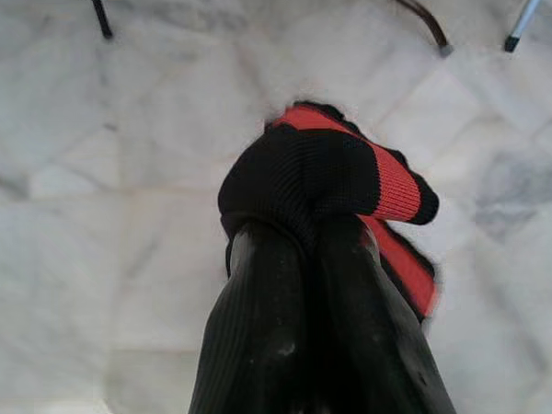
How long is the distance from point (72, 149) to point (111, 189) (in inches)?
5.23

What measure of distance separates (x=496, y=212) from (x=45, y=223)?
93.1 centimetres

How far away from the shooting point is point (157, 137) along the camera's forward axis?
0.81 meters

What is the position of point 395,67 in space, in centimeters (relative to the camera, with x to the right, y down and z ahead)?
(27.8, -32.5, 87.4)

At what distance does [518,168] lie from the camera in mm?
800

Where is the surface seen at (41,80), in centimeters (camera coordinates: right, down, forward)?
(-53.9, -29.1, 85.3)

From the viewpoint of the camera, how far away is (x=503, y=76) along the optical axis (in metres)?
0.88

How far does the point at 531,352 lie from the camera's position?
0.66m

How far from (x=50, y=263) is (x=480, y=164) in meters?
0.92

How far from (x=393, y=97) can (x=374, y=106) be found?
5.0 cm

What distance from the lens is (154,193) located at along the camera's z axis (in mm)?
785

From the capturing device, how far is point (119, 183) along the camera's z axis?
31.26 inches

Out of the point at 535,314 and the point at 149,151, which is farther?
the point at 149,151

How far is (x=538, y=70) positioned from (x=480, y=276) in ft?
1.77

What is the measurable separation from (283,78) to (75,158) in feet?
1.62

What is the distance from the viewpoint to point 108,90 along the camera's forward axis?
846 millimetres

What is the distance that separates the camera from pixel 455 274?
0.71m

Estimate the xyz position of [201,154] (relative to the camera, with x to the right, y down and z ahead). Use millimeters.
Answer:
(-161, -113, 804)

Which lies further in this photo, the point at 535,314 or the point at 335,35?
the point at 335,35

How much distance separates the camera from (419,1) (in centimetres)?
94.2

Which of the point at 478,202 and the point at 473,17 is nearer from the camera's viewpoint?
the point at 478,202
